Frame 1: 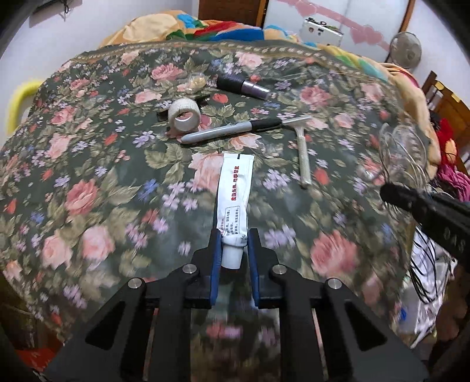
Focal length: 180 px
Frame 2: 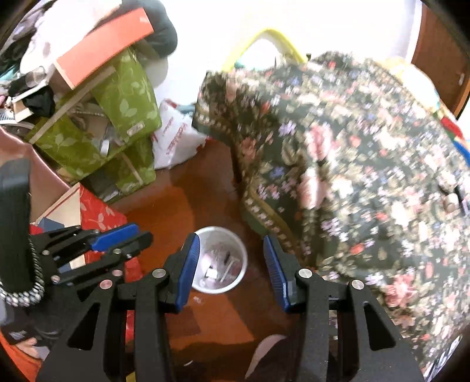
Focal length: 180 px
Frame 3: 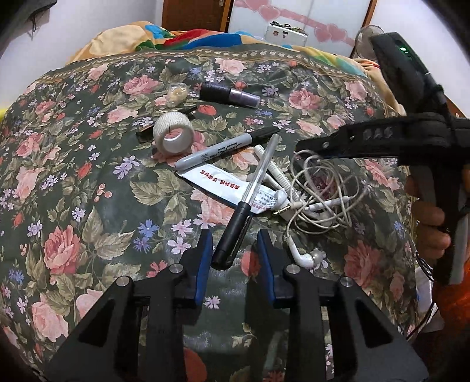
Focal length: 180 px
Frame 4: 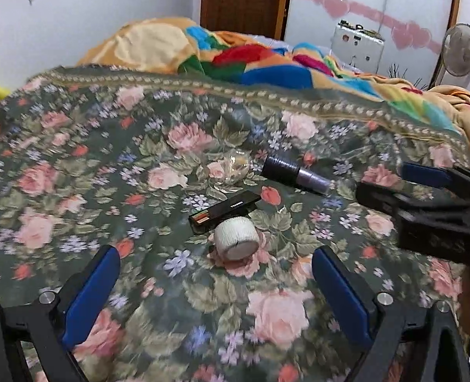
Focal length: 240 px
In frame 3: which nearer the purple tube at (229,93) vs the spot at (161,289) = spot at (161,289)
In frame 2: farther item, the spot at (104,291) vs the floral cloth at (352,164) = floral cloth at (352,164)
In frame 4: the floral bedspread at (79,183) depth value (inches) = 9.8
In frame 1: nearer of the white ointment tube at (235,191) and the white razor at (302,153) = white ointment tube
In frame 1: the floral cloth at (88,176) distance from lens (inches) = 6.1
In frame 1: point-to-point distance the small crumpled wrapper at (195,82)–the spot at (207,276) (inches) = 11.2
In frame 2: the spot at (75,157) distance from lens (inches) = 16.4
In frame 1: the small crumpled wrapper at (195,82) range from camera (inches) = 10.0
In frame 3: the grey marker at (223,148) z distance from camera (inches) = 6.4
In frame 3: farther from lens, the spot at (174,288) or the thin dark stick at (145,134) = thin dark stick at (145,134)
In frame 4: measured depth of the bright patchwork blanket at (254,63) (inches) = 16.9
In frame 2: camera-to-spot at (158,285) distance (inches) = 2.7
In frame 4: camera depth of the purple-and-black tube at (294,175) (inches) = 10.8
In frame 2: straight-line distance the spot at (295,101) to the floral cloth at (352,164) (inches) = 5.6
